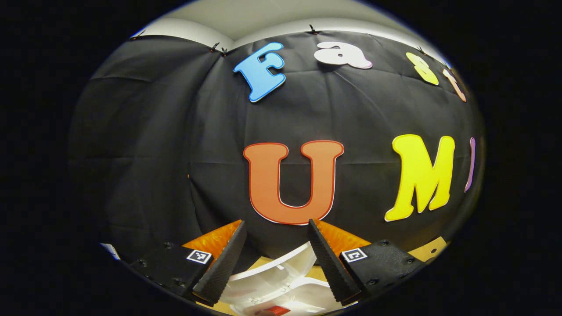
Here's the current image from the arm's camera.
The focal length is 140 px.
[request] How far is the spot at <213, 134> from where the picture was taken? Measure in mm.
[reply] 475mm.
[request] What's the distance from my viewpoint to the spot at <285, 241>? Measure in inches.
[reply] 15.1in.
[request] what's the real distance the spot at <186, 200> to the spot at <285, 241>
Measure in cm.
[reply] 41.2cm.
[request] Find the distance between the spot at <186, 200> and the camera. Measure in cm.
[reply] 44.9cm.
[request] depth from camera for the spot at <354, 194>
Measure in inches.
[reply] 13.1in.
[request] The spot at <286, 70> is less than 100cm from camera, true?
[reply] Yes.
